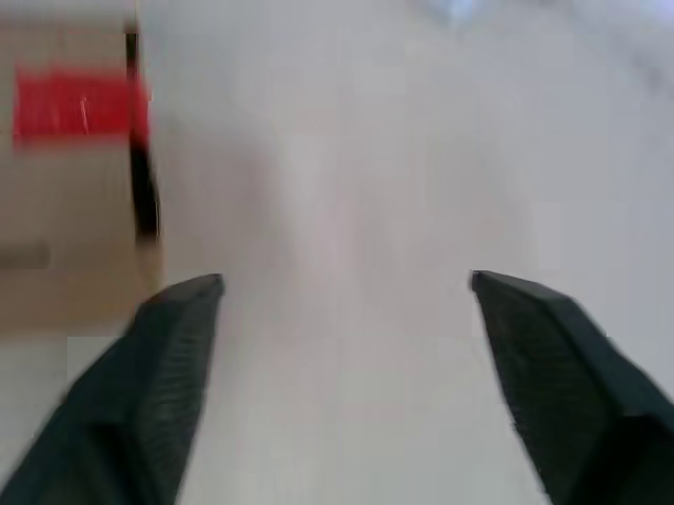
I'd like to know the distance between the spot at x=194, y=425 and the spot at x=542, y=337. (Unit: cm) Round it. Don't use digits.
=> six centimetres
is the spot at x=580, y=466 closer than 9.9 centimetres to the camera
Reply YES or NO.
=> YES
Estimate the camera's range to the spot at x=194, y=425. (Unit: cm) Round it. Don't use digits.
=> eight centimetres
